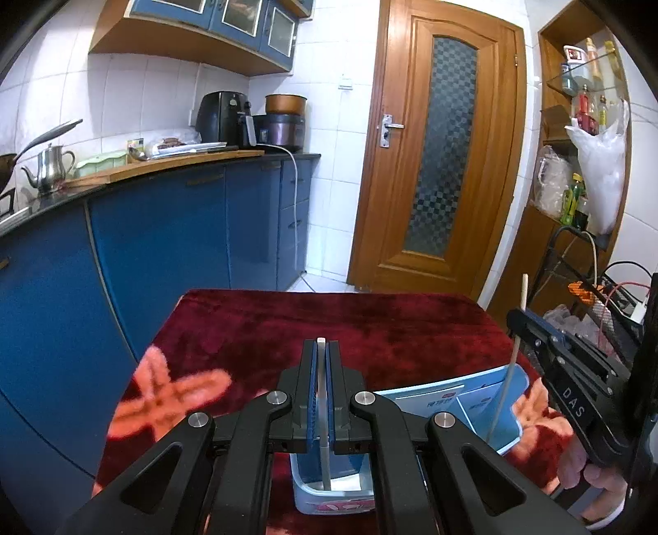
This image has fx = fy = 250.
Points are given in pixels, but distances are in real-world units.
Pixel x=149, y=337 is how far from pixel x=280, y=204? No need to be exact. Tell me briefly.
Between pixel x=280, y=204 and pixel x=149, y=337, the distance is 31 inches.
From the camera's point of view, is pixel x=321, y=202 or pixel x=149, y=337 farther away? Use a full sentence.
Of pixel x=149, y=337 and pixel x=321, y=202, the camera is farther from pixel x=321, y=202.
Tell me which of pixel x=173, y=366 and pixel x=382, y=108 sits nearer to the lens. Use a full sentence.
Between pixel x=173, y=366 and pixel x=382, y=108, the lens is nearest to pixel x=173, y=366.
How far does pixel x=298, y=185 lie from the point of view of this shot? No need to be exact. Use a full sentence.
In this image, the depth of pixel x=298, y=185 is roughly 49 inches.
